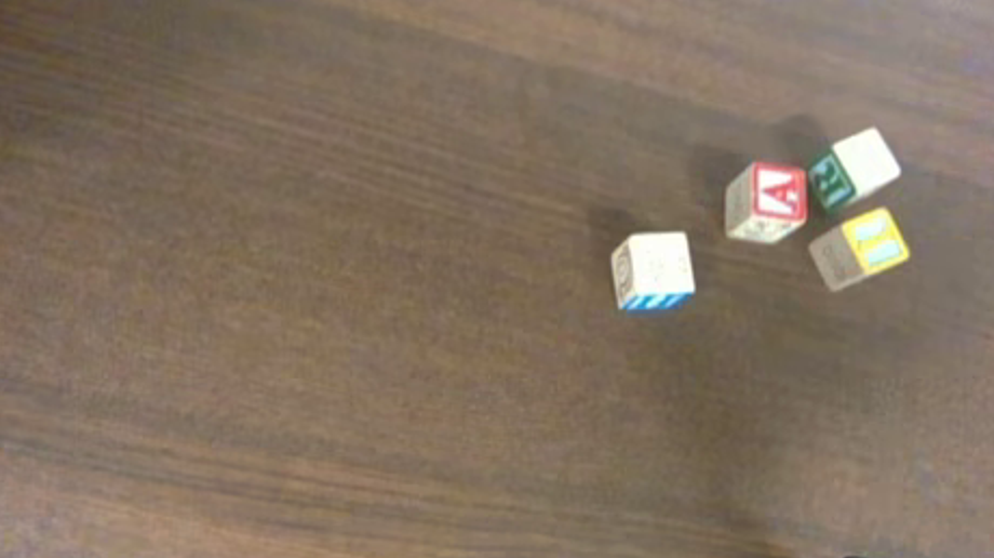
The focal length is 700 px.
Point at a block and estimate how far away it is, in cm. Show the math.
Position in the image: (653, 277)
Edge pixels: (615, 274), (690, 267)
Span in the image = √((690 − 615)² + (274 − 267)²) = 75 px
Physical span ≈ 3.7 cm
Depth = focal length × physical span ÷ span in the image = 700 × 3.7 ÷ 75 = 34.5 cm
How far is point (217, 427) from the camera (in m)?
0.329
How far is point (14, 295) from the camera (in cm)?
32.8
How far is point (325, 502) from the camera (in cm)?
32.9
